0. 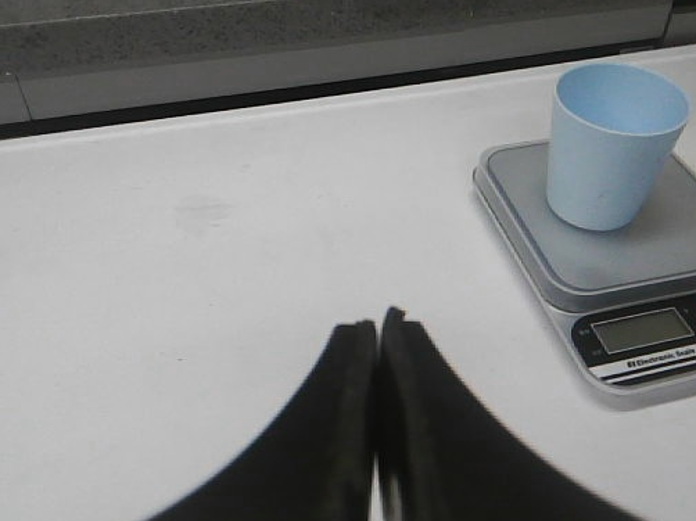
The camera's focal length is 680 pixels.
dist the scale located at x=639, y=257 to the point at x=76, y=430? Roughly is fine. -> 33 centimeters.
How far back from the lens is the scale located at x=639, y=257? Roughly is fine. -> 41 centimeters.
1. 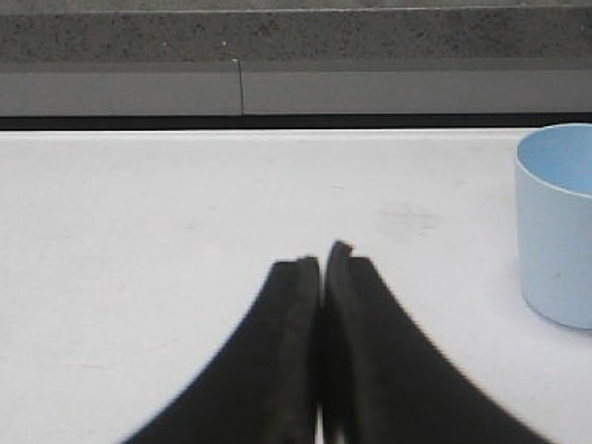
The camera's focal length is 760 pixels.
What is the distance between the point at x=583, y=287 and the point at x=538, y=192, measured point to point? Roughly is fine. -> 5 centimeters.
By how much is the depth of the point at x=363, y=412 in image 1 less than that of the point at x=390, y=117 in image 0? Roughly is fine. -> 50 centimeters.
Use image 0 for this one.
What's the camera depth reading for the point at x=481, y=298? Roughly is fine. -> 43 centimeters.
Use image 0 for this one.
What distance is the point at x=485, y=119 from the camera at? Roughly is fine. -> 57 centimeters.
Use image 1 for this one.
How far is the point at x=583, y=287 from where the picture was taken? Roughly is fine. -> 37 centimeters.
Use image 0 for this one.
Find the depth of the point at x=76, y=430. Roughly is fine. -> 37 centimeters.
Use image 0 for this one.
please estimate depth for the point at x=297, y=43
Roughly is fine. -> 56 centimeters.
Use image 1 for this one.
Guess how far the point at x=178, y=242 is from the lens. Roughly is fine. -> 46 centimeters.
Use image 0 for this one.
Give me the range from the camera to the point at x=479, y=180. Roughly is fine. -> 48 centimeters.
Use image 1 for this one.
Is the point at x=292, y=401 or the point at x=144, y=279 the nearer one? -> The point at x=292, y=401.
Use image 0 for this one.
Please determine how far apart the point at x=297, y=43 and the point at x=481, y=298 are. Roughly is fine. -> 27 centimeters.
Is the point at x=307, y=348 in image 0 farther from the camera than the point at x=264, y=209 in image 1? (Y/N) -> N.
